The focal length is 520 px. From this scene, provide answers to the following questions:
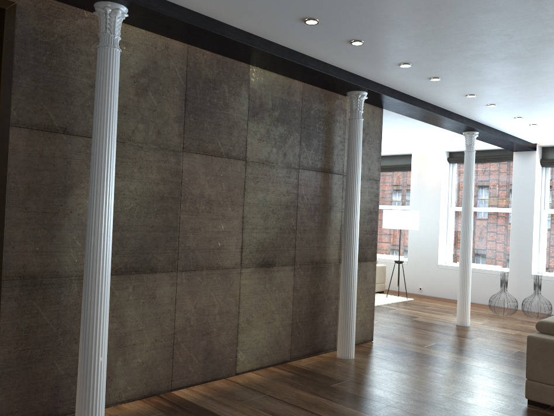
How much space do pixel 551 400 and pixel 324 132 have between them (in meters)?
3.28

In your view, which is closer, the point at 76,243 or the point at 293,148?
the point at 76,243

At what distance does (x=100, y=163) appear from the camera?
3.51 meters

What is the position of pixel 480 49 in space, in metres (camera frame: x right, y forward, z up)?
(1.73, 4.44, 1.35)

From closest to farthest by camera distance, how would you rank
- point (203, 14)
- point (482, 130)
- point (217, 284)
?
1. point (203, 14)
2. point (217, 284)
3. point (482, 130)

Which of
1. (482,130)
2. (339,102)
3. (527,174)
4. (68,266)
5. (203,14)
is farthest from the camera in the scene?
(527,174)

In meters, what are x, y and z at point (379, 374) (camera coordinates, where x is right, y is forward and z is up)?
(1.00, 5.09, -1.63)

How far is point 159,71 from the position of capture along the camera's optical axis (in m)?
4.15

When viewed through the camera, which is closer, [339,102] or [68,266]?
[68,266]

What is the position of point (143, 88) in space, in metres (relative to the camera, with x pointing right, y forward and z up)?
(-1.05, 4.05, 0.93)

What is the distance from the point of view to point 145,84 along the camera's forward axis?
13.3 feet

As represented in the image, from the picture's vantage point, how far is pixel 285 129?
5236 millimetres

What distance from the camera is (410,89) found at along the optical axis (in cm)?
586

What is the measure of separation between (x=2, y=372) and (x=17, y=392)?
0.58ft

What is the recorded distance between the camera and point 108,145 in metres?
3.53

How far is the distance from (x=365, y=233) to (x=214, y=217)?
7.74 feet

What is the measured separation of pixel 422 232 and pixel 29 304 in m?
8.76

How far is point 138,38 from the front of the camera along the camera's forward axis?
13.2 ft

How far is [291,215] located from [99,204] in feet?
7.46

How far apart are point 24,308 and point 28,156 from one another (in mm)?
1015

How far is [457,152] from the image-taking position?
10718 mm

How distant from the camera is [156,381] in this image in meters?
4.20

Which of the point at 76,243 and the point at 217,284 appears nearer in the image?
the point at 76,243
